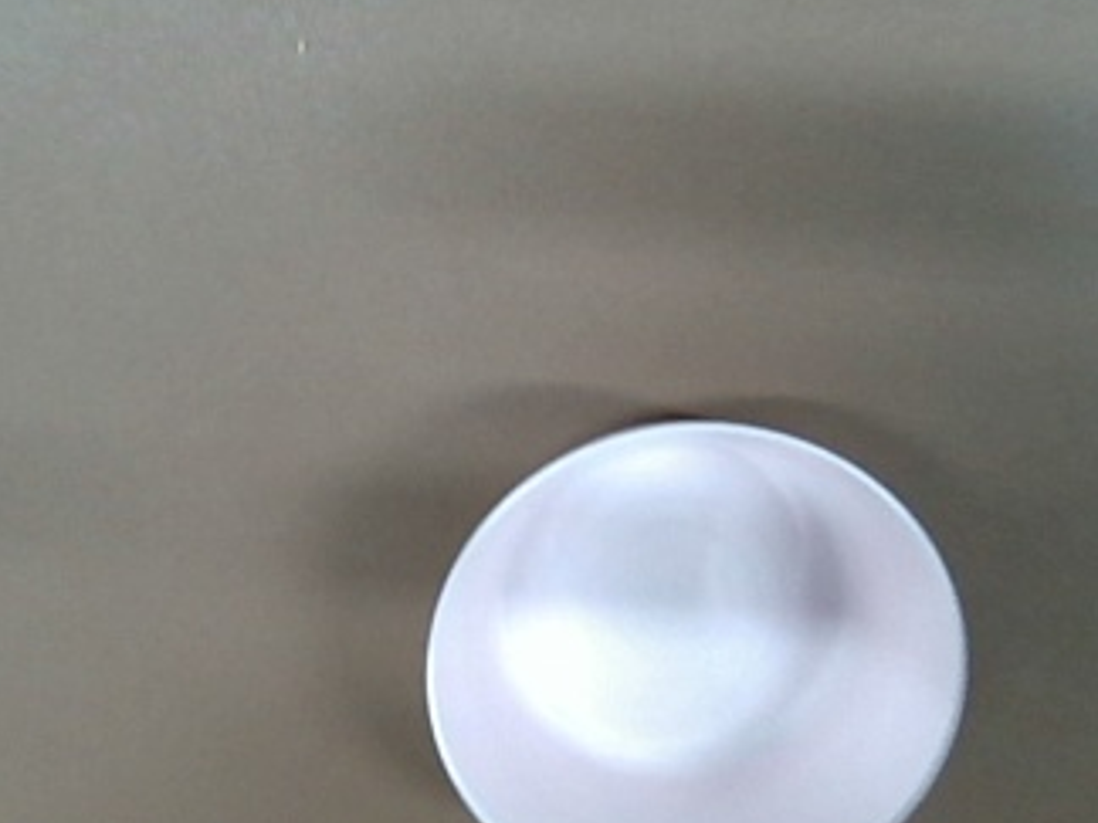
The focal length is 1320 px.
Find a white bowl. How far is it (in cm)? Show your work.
Location: (699, 638)
Edge pixels: (428, 667), (964, 667)
Apparent size = 964 − 428 = 536 px
Actual size ≈ 12.0 cm
Distance = focal length × actual size ÷ apparent size = 1320 × 12.0 ÷ 536 = 29.6 cm
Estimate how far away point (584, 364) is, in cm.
31.1
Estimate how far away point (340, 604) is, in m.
0.329
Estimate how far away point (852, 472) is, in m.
0.293
